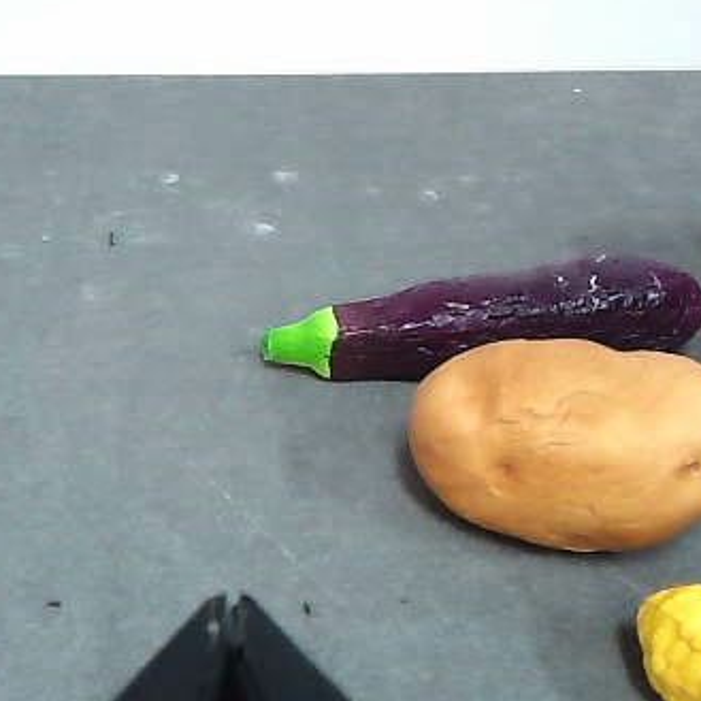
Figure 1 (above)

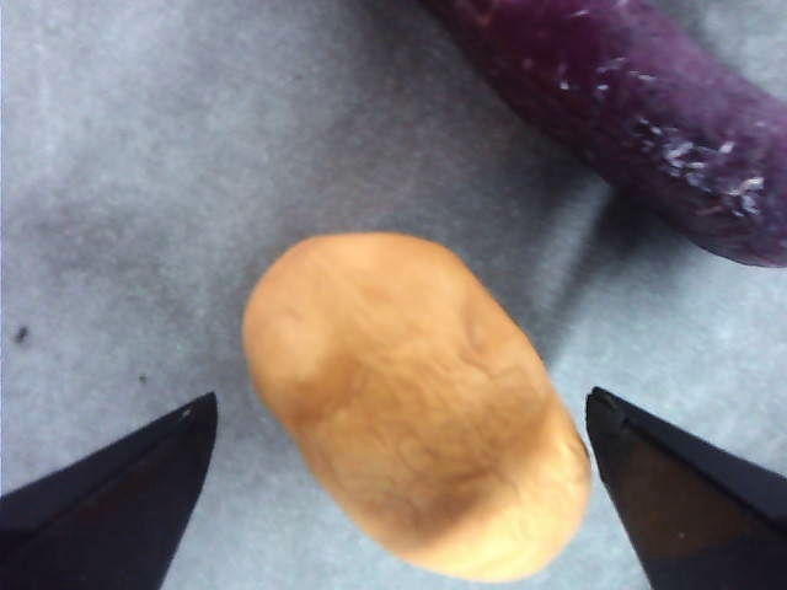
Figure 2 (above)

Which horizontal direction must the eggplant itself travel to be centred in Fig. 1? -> left
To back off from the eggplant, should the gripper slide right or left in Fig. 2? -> left
